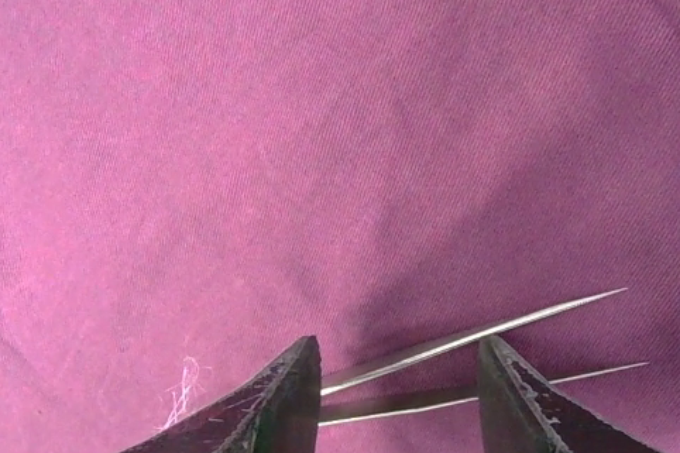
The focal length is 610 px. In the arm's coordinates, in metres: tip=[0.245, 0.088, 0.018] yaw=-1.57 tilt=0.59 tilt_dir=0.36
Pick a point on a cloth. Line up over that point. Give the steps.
Cloth: at (201, 143)
Going straight down, the gripper lands at: (404, 340)
Offset right in the image ~ -0.052 m
Offset up in the image ~ 0.047 m
Image right, in the arm's axes = (cos(yaw), sin(yaw)) = (cos(-1.57), sin(-1.57)) = (0.001, -1.000)
Image up, in the arm's axes = (-sin(yaw), cos(yaw)) = (1.000, 0.001)
Move = offset right * image right + offset up * image up = -0.052 * (0.001, -1.000) + 0.047 * (1.000, 0.001) = (0.047, 0.052) m
Target = tip + move = (0.245, 0.088) + (0.047, 0.052) = (0.292, 0.140) m
Length of the move = sqrt(0.047**2 + 0.052**2) = 0.070 m
Lined up before moving (within 0.02 m)? 0.070 >= 0.02, so no
